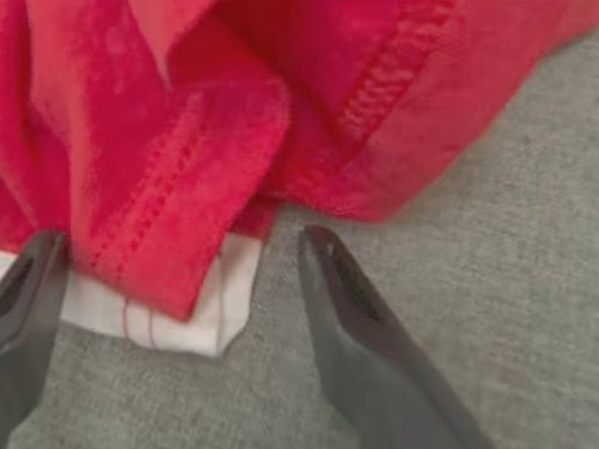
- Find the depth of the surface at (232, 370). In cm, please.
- The depth is 9.7 centimetres.
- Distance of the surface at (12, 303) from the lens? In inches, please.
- Estimated at 3.4 inches.
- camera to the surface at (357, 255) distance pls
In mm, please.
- About 107 millimetres.
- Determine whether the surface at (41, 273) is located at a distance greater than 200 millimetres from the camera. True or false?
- False
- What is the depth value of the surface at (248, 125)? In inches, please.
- The depth is 3.6 inches.
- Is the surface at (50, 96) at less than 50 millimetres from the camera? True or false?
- False
